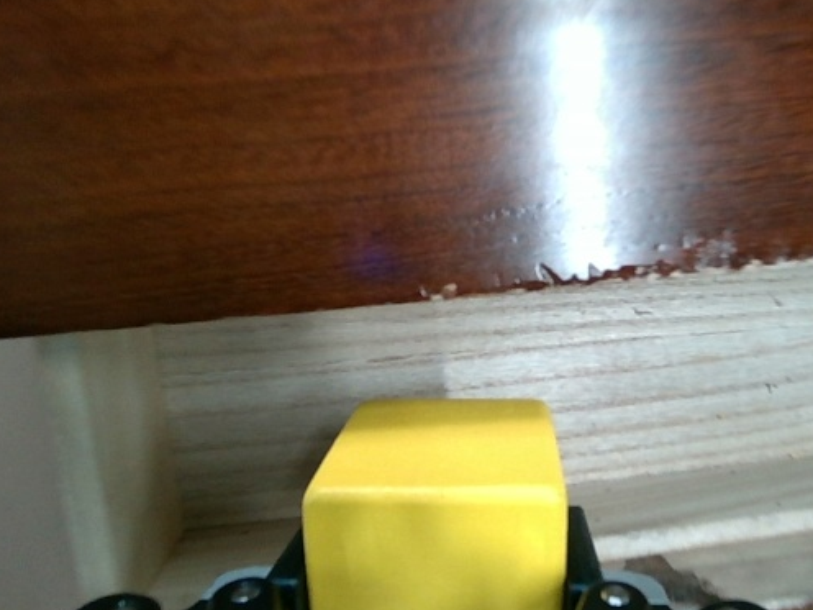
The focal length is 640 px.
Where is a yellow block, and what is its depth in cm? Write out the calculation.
Pixel: (436, 496)
Edge pixels: (305, 550), (564, 550)
Span in the image = 564 − 305 = 259 px
Actual span ≈ 4.9 cm
Distance from the camera = focal length × actual span ÷ span in the image = 640 × 4.9 ÷ 259 = 12.1 cm
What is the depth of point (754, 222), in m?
0.146
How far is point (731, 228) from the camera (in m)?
0.145
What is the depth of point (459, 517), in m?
0.117
